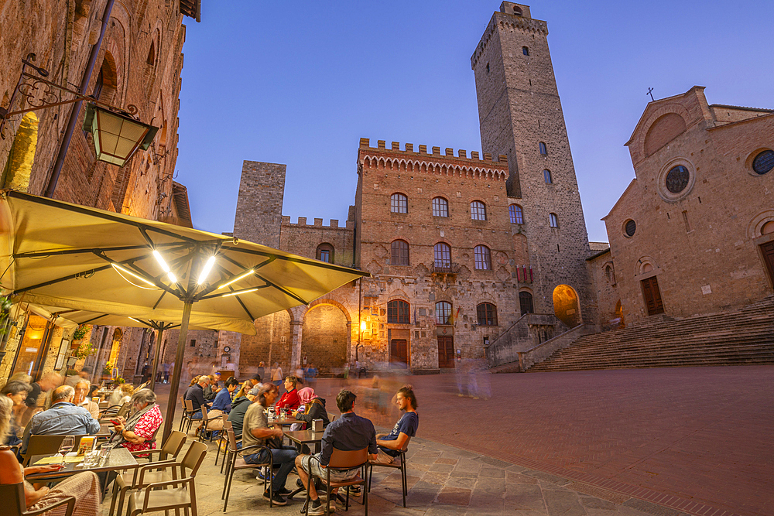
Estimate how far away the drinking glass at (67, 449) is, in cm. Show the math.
Opposite edges: (74, 436), (61, 460)
Physical size ≈ 23.1 cm
Size in pixels = √((74 - 61)² + (460 - 436)²) = 27 px
Focal length ≈ 350 px
Depth = focal length × physical size / size in pixels = 350 × 23.1 / 27 = 299.4 cm
